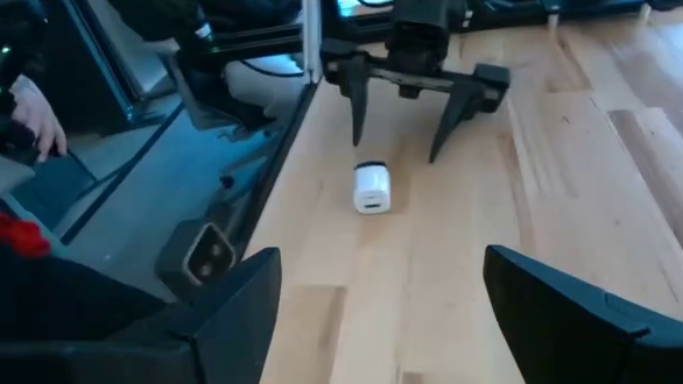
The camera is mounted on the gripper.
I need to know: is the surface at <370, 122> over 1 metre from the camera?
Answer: no
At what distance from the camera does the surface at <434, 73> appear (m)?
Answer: The surface at <434, 73> lies at roughly 0.366 metres from the camera.
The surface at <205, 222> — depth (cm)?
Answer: The surface at <205, 222> has a depth from the camera of 27.6 centimetres.
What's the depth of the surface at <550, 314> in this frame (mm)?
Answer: Looking through the camera, the surface at <550, 314> is about 75 millimetres away.
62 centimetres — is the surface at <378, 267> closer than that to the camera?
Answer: yes
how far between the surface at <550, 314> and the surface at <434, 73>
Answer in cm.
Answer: Measured in 3D, the distance from the surface at <550, 314> to the surface at <434, 73> is 32.7 centimetres.
